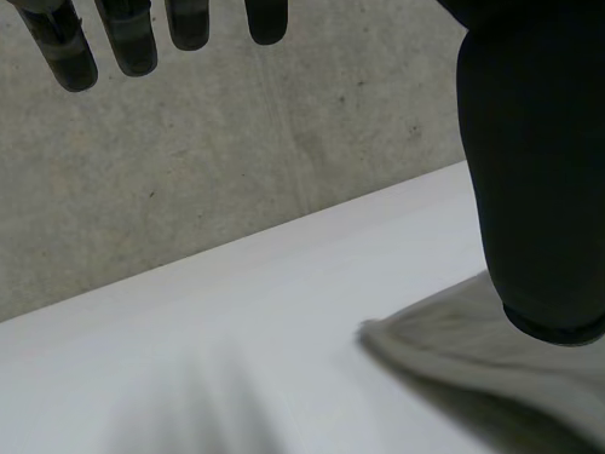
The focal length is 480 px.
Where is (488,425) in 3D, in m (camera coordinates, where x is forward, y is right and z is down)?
(0.232, 0.089, 0.096)

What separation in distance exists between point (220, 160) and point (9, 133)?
0.879 ft

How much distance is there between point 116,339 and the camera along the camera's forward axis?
1.460 ft

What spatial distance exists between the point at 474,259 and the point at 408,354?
146 mm

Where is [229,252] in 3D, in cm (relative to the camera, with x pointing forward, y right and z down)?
(64.2, -10.0, 3.4)

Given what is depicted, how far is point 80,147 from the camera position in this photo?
0.602 metres

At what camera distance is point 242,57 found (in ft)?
2.151

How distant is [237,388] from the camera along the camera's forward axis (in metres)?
0.314

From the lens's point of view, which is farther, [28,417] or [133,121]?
[133,121]

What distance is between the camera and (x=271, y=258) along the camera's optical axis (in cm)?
56.1

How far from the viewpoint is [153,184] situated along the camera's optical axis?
2.108ft

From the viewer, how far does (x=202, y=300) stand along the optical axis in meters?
0.485

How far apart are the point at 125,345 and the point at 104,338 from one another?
4.2 cm

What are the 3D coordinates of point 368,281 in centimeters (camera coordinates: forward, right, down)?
(42.6, 5.8, 4.8)

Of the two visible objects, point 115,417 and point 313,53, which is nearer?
point 115,417

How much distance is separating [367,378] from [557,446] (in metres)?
0.107

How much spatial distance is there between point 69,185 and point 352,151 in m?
0.409

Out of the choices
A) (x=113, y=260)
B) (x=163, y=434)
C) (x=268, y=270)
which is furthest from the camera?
(x=113, y=260)

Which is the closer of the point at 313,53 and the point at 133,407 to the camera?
the point at 133,407

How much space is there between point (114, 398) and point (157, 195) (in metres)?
0.355

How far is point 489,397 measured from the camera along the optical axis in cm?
25.0

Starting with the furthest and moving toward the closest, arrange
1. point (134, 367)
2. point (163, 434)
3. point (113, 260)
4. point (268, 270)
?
point (113, 260)
point (268, 270)
point (134, 367)
point (163, 434)

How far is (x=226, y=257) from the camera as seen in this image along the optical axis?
0.617m
